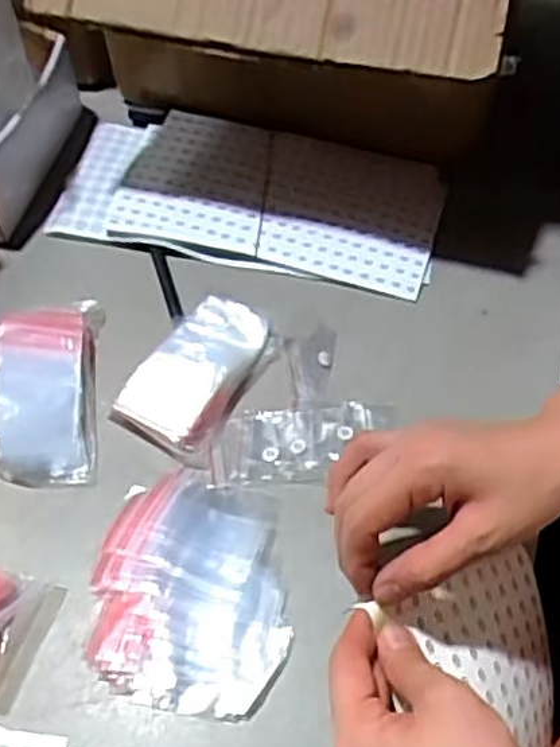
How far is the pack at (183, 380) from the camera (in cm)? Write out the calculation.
Opposite edges: (245, 304), (153, 445)
Real size ~ 11.1 cm
Size in the image = sqrt((245 - 153)**2 + (445 - 304)**2) = 168 px
Focal length ~ 800 px
Distance from the camera = focal length * real size / size in the image = 800 * 11.1 / 168 = 52.9 cm
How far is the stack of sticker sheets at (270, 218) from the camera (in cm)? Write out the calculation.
Opposite edges: (76, 165), (435, 233)
Real size ~ 28.5 cm
Size in the image = sqrt((435 - 76)**2 + (233 - 165)**2) = 365 px
Distance from the camera = focal length * real size / size in the image = 800 * 28.5 / 365 = 62.5 cm
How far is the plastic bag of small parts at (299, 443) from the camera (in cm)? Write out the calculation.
Opposite edges: (211, 443), (387, 424)
Real size ~ 11.5 cm
Size in the image = sqrt((387 - 211)**2 + (443 - 424)**2) = 177 px
Distance from the camera = focal length * real size / size in the image = 800 * 11.5 / 177 = 52.0 cm
